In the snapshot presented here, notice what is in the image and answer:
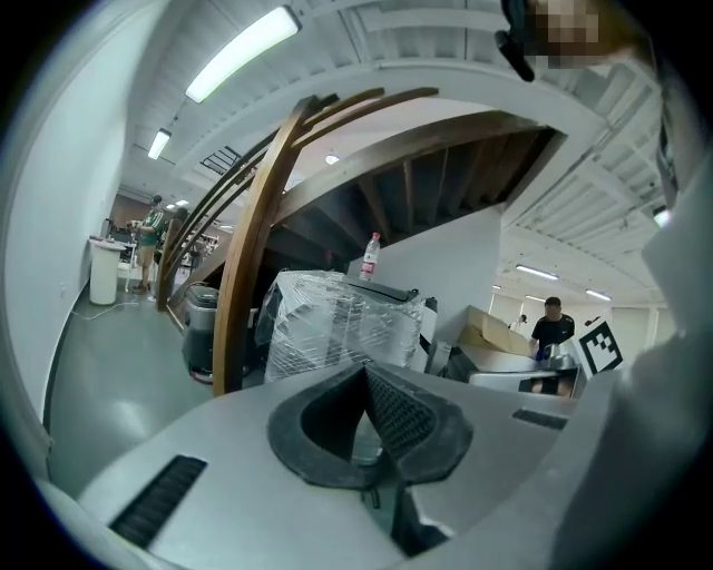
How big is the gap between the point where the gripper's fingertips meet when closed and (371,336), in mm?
519

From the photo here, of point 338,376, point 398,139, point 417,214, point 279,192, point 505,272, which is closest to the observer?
point 338,376

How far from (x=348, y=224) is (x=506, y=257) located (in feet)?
12.66

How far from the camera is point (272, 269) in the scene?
1.45 metres

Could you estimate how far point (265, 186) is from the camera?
831 millimetres

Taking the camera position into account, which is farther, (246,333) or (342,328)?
(246,333)

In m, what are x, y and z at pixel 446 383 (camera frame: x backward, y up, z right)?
(-0.073, -0.051, 0.044)

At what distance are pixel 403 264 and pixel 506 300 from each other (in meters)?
3.93

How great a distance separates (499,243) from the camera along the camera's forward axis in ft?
5.51

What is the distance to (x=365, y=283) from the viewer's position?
26.79 inches

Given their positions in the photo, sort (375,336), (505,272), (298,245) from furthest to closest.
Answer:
(505,272) > (298,245) > (375,336)

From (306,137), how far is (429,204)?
3.797 feet

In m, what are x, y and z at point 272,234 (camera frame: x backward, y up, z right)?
(-1.141, 0.365, -0.644)

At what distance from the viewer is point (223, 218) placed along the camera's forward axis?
415.1 centimetres

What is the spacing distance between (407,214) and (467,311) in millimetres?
1295

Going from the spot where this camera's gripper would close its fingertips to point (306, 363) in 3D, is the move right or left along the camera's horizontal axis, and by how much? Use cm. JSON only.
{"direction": "left", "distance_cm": 21.9}

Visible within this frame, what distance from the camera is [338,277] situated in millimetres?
677

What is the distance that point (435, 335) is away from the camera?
71.52 inches

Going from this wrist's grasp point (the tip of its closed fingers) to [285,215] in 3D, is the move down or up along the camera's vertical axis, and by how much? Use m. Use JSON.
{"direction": "up", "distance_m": 0.466}

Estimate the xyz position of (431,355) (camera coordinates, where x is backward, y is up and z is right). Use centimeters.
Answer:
(-143.8, -68.2, 68.1)

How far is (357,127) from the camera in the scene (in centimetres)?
123.3

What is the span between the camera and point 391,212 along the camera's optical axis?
1.45 metres

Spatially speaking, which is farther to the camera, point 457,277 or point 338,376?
point 457,277

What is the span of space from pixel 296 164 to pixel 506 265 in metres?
4.71

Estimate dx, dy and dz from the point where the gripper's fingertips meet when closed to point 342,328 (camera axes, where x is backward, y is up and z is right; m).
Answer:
(-0.506, -0.119, -0.070)

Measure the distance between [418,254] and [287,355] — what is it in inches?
68.36

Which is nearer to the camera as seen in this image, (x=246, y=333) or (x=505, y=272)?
(x=246, y=333)
